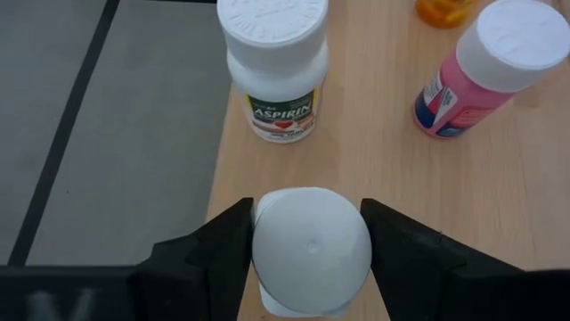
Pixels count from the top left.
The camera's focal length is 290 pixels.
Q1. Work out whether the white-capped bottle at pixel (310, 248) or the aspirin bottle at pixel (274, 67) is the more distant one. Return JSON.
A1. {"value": "aspirin bottle"}

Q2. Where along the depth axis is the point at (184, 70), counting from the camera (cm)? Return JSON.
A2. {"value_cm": 138.8}

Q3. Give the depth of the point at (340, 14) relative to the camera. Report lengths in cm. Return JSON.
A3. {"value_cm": 22.1}

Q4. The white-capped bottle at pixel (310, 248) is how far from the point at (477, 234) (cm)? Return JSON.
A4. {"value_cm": 13.4}

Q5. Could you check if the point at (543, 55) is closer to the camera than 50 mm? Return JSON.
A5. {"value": false}

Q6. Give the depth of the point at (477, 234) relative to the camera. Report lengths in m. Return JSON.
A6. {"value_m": 0.168}

